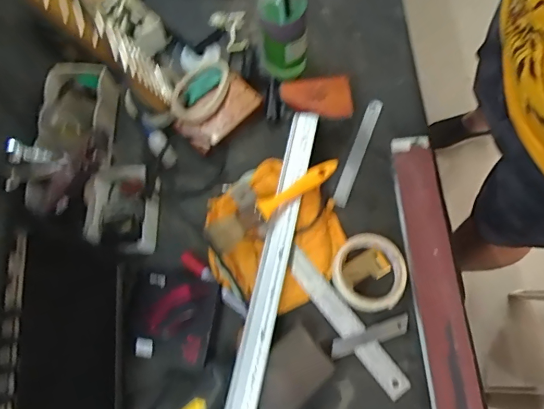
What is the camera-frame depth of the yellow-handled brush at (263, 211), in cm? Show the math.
Edges: (213, 247), (334, 158)
Actual span across the line of sight ≈ 19.2 cm
Span in pixels = √((334 - 213)² + (247 - 158)²) = 150 px
Focal length ≈ 420 px
Distance from the camera = focal length × actual span / span in pixels = 420 × 19.2 / 150 = 53.8 cm
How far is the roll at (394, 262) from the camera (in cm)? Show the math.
Edges: (369, 232), (369, 312)
Actual span across the line of sight ≈ 10.4 cm
Span in pixels = 312 - 232 = 80 px
Distance from the camera = focal length × actual span / span in pixels = 420 × 10.4 / 80 = 54.6 cm
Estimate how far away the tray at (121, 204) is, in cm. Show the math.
Edges: (125, 165), (125, 253)
Actual span across the line of sight ≈ 12.3 cm
Span in pixels = 253 - 165 = 88 px
Distance from the camera = focal length × actual span / span in pixels = 420 × 12.3 / 88 = 58.7 cm
